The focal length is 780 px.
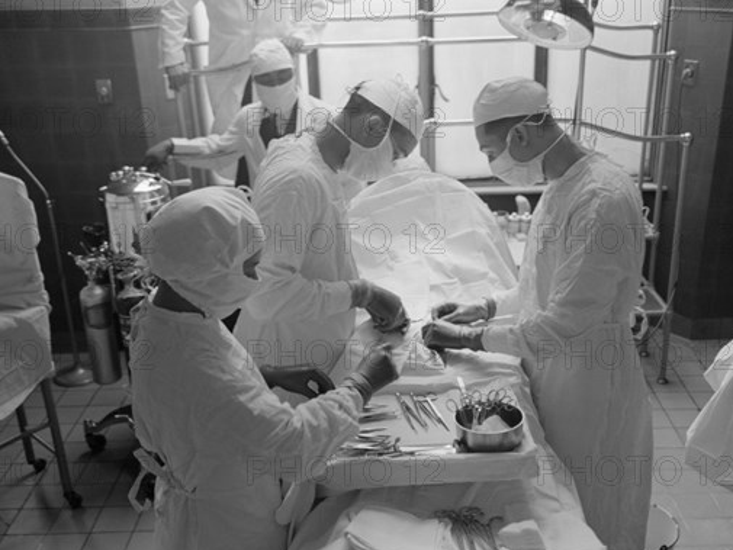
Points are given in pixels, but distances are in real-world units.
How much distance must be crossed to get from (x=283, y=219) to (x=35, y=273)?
4.51 feet

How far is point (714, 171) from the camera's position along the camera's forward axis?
4.21 m

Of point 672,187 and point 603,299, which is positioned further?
point 672,187

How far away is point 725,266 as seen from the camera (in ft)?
14.4

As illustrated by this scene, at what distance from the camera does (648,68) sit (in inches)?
177

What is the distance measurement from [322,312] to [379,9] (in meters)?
2.88

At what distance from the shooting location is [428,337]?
89.3 inches

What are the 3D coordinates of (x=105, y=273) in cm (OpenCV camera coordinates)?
(-124, -1, 375)

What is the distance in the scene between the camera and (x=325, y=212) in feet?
7.38

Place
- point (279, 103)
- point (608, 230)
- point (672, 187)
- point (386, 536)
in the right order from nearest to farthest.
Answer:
point (386, 536)
point (608, 230)
point (279, 103)
point (672, 187)

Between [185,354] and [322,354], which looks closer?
[185,354]

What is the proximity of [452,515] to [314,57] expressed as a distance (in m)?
3.64

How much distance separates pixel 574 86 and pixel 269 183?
310cm

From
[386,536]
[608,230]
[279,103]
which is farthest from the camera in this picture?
[279,103]

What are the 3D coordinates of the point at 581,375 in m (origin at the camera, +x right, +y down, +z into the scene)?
(0.60, 0.28, 2.18)

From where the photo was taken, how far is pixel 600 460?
2.24 m

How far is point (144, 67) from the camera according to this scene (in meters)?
4.10

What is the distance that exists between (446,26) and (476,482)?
3.54 meters

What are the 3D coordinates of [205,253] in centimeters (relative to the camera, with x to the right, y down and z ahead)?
(-32, -4, 158)

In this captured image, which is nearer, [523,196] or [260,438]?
[260,438]

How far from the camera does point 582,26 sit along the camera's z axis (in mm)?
1964

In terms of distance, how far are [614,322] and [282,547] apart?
1101mm

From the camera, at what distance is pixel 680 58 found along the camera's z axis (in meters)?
4.23
